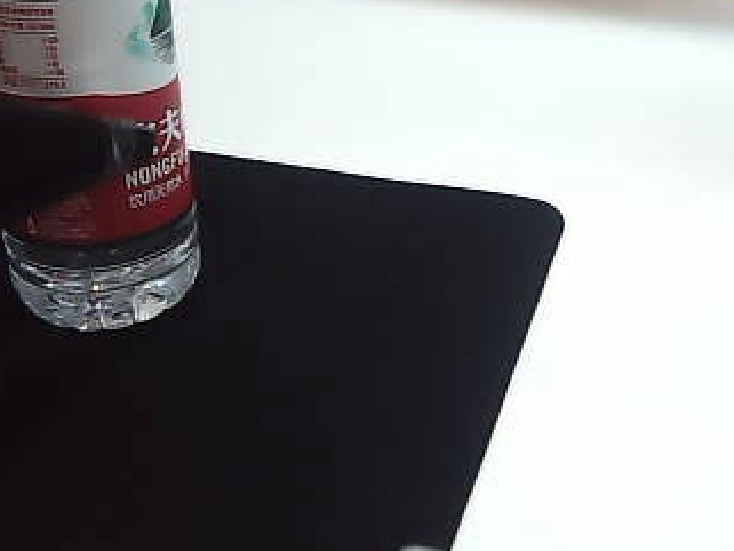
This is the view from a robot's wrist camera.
(1) How far is the surface at x=709, y=488 from where the picture was taken?
Solution: About 30.7 cm.
(2) Is the surface at x=108, y=90 nearer to the camera than the surface at x=451, y=113, or the other way round?
Solution: The surface at x=108, y=90.
(3) Less than 20 cm between the lens and the surface at x=138, y=506?
Solution: No.
(4) Depth estimate for the surface at x=254, y=451, please.
Solution: About 32.2 cm.
(5) Need depth of the surface at x=291, y=373 from the camera.
Solution: About 35.2 cm.
(6) Distance, the surface at x=595, y=476 to the surface at x=138, y=506?
Solution: About 13.3 cm.
(7) Range to the surface at x=595, y=476?
Solution: About 31.4 cm.
(8) What distance separates the surface at x=108, y=90 from the surface at x=254, y=451?
Solution: About 11.9 cm.
